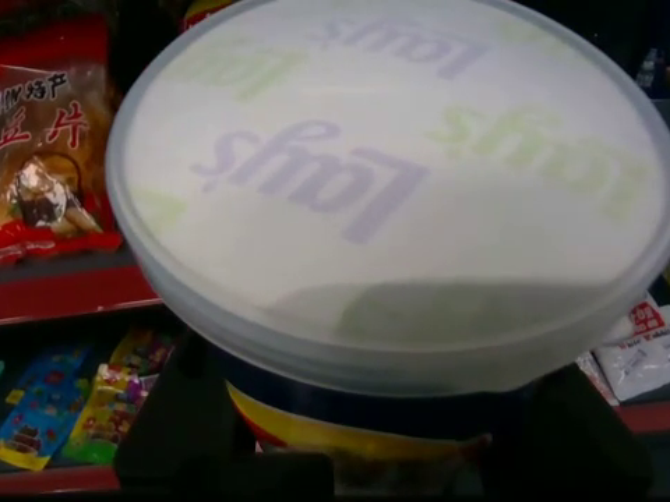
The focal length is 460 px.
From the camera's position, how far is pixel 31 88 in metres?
0.438

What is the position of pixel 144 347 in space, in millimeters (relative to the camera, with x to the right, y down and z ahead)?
(-346, 177, 808)

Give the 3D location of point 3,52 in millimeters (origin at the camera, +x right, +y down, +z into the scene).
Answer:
(-343, -206, 456)

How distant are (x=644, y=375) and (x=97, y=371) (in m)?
0.881

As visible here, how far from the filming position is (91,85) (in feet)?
1.447

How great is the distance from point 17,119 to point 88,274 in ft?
0.580

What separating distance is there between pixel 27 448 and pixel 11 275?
0.460 meters

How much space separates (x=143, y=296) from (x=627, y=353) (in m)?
0.684

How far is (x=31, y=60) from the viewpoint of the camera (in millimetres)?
448

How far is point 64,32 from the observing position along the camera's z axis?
1.519 feet

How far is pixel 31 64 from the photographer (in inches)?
17.59

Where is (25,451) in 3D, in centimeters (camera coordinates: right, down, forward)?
(-48.9, 31.8, 69.0)

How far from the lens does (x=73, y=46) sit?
1.491 feet

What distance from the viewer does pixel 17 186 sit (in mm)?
399

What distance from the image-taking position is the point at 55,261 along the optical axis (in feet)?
1.303

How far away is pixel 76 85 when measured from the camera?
1.426 feet

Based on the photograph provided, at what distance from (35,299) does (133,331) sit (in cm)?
47.1
